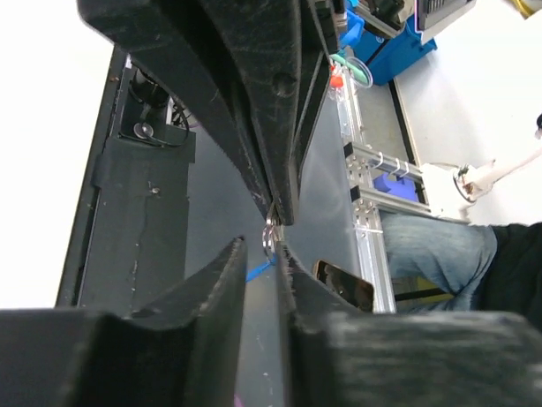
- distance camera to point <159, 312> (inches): 2.9
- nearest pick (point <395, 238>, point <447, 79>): point <395, 238>
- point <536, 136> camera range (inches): 30.4
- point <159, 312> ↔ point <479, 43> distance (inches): 111.3
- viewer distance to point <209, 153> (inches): 24.8
